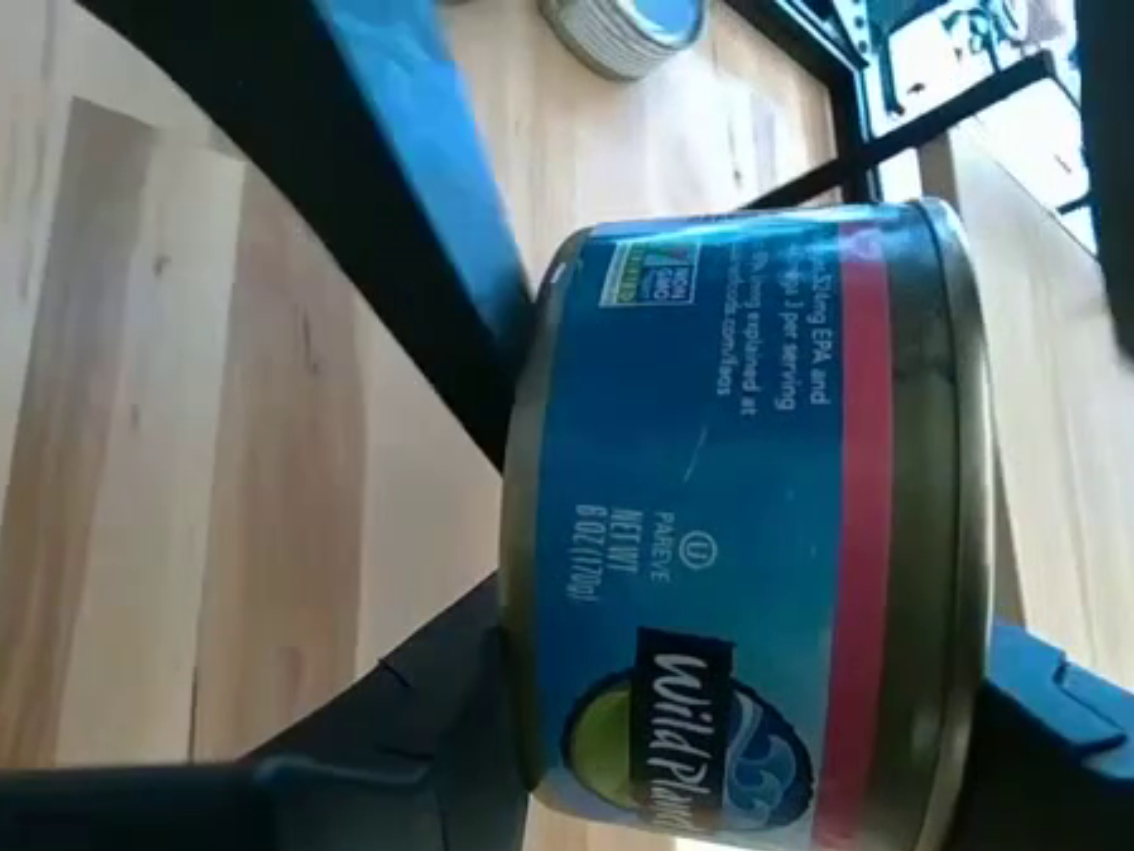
Side to side, the width of the blue-labelled can at (748, 470) is about 4.4 centimetres.
Tip to tip, the blue-labelled can at (748, 470) measures about 6.7 centimetres.
In camera coordinates, the blue-labelled can at (748, 470) has a depth of 7.3 centimetres.
